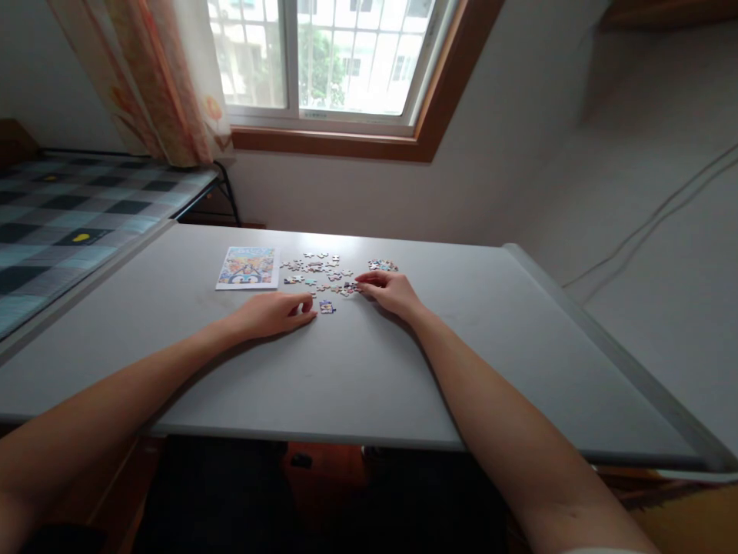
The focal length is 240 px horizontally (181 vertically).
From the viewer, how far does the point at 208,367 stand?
0.256m

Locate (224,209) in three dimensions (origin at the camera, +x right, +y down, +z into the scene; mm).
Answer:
(-733, -457, 1134)

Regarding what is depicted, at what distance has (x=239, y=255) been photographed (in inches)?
17.83

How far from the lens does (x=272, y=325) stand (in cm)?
30.4

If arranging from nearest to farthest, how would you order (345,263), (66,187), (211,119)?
1. (345,263)
2. (66,187)
3. (211,119)

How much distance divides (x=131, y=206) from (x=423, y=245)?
3.062ft

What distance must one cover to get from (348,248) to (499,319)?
0.318m

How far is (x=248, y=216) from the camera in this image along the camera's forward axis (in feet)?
4.244

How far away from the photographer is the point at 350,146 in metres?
1.073

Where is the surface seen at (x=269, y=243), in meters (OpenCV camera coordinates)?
(-0.217, -0.097, 0.501)

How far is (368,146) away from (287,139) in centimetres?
35.4

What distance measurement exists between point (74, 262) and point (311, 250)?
570mm

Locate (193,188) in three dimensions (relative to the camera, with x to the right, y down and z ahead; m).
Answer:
(-0.663, -0.446, 0.821)

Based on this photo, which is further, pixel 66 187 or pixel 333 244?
pixel 66 187

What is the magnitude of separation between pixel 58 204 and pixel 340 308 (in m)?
1.068

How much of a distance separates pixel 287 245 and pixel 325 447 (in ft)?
2.621

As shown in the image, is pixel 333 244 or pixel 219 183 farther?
pixel 219 183

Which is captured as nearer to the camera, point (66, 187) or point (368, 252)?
point (368, 252)

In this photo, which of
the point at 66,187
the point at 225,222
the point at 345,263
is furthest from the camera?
the point at 225,222

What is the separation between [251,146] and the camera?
1.001 m

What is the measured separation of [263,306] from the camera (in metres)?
0.301

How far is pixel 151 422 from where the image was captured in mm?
217

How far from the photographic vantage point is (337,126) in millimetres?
1052
